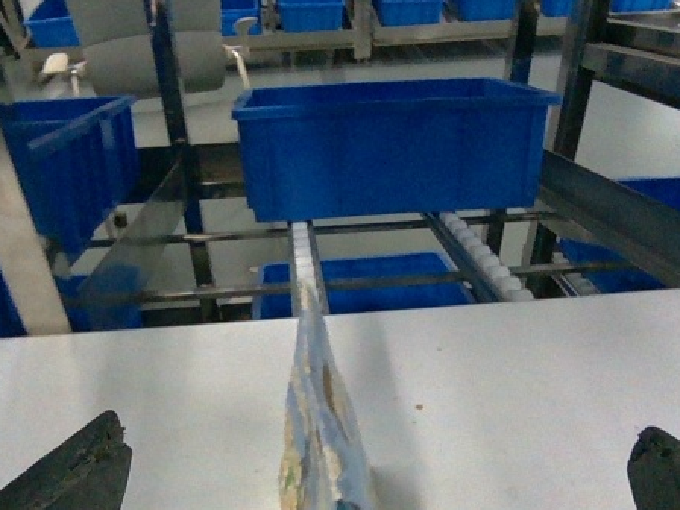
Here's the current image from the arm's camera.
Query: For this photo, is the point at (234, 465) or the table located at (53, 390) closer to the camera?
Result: That would be the point at (234, 465).
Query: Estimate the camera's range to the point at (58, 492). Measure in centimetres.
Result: Roughly 7.7 centimetres.
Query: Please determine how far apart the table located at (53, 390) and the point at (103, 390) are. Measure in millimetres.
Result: Somewhere around 39 millimetres.
